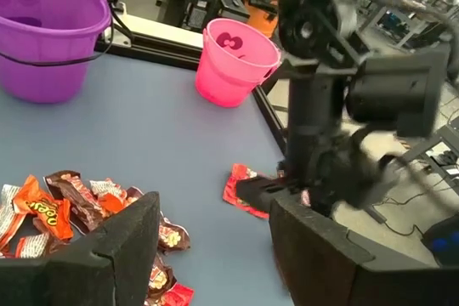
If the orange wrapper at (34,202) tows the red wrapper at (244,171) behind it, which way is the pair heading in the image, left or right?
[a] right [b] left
[b] left

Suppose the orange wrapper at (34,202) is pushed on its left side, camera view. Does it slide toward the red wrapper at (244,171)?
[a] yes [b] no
[a] yes

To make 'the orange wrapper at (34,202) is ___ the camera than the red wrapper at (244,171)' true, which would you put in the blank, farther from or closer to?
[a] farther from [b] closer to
[b] closer to

